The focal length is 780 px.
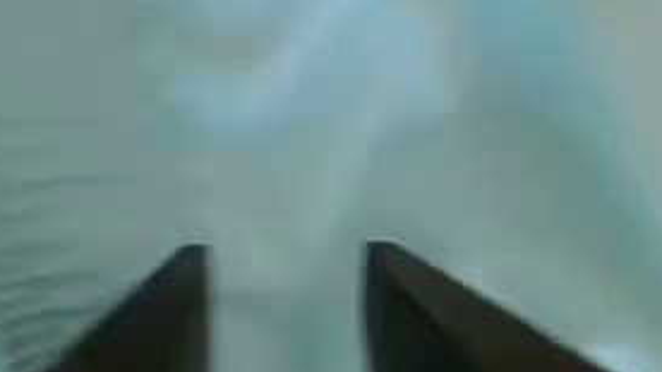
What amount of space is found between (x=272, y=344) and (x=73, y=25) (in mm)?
105

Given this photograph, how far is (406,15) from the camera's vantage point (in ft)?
0.867

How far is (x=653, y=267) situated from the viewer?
0.300 m

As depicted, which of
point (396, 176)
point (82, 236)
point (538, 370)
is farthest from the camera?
point (396, 176)

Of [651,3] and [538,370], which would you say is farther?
[651,3]

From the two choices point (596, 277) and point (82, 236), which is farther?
point (596, 277)

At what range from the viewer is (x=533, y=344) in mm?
79

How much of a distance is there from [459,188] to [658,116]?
3.86 inches

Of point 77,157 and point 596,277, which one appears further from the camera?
point 596,277

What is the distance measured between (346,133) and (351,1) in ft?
0.142

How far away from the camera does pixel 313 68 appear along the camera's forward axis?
0.796ft

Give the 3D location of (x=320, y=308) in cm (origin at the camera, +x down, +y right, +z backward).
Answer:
(3.5, -0.4, -23.0)

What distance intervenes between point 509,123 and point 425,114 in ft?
0.117

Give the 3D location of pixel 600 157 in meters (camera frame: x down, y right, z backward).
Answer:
(-0.011, 0.096, -0.299)

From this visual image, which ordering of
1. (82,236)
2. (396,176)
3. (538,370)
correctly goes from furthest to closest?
(396,176) → (82,236) → (538,370)

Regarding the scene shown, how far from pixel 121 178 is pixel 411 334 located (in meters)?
0.130

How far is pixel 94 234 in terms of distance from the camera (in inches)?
7.75

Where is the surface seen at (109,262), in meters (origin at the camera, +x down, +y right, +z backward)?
(0.020, -0.058, -0.197)

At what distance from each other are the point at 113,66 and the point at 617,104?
0.191 m

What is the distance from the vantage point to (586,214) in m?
0.292

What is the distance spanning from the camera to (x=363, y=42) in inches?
9.99

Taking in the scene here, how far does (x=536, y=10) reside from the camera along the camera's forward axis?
29.2 cm

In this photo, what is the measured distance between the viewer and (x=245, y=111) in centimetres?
22.9
